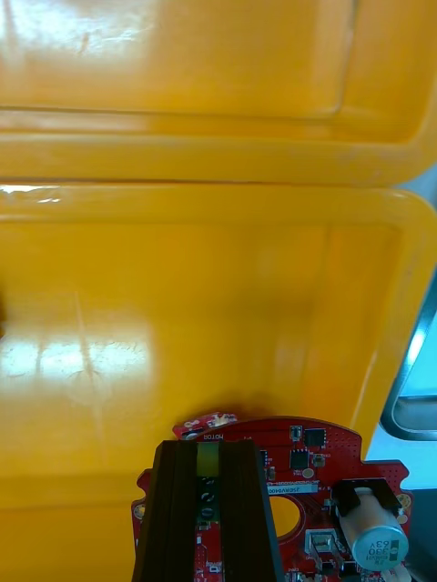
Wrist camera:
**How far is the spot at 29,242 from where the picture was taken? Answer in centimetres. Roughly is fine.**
20

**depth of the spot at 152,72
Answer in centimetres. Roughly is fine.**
17

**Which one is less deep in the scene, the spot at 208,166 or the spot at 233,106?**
spot at 208,166

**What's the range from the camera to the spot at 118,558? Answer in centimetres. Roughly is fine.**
27

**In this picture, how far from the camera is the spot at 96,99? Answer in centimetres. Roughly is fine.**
17

